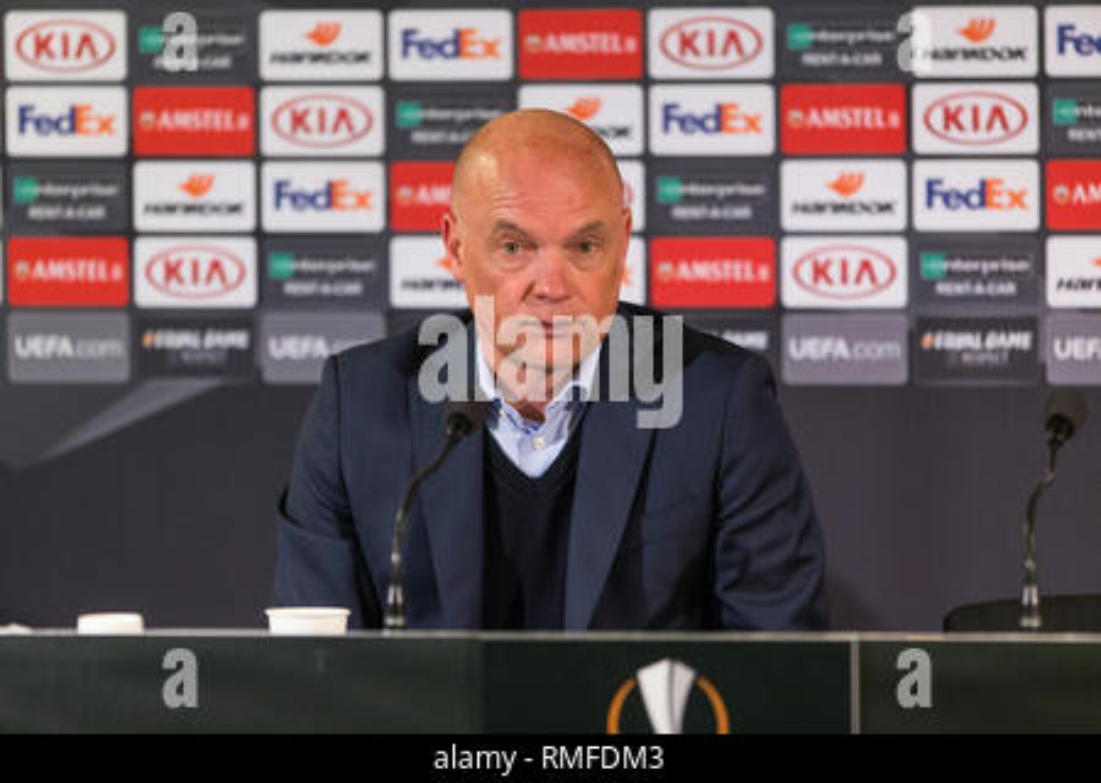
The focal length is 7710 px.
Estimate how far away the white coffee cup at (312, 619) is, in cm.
605.2
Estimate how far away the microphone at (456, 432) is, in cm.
613.0
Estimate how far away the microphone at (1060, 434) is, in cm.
611.5
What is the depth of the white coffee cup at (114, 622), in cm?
606.9
